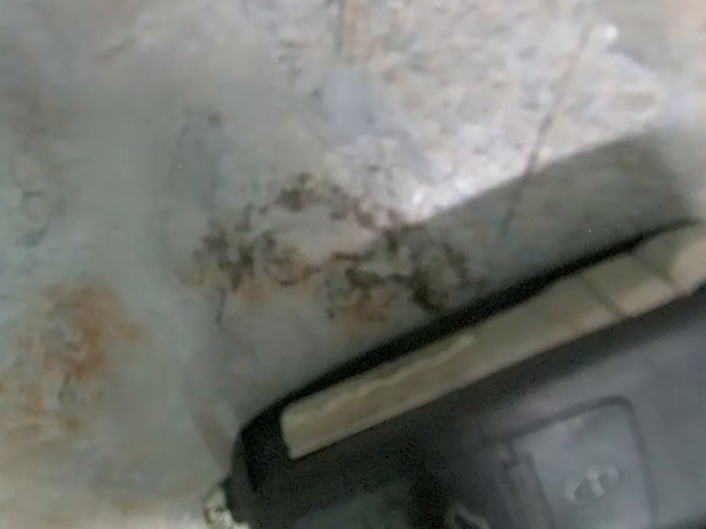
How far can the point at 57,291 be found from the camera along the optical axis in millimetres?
68

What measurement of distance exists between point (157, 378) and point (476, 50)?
0.051 meters

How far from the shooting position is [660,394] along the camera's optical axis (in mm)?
72

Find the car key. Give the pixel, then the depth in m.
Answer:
(589, 402), 0.072 m

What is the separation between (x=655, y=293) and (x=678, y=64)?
2.2cm

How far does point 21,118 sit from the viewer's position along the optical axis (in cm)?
5.9

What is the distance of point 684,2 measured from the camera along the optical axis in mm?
71

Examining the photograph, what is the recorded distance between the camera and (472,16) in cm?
6.6

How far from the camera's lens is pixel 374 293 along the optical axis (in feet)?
0.257

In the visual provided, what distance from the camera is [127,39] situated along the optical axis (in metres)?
0.058

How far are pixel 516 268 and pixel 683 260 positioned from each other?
0.016m

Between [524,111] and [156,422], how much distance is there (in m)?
0.056

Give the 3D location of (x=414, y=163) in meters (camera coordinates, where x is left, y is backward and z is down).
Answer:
(-0.006, -0.072, -0.010)

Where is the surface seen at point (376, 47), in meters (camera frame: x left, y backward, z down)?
(-0.002, -0.065, -0.021)

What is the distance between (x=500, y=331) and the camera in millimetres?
77
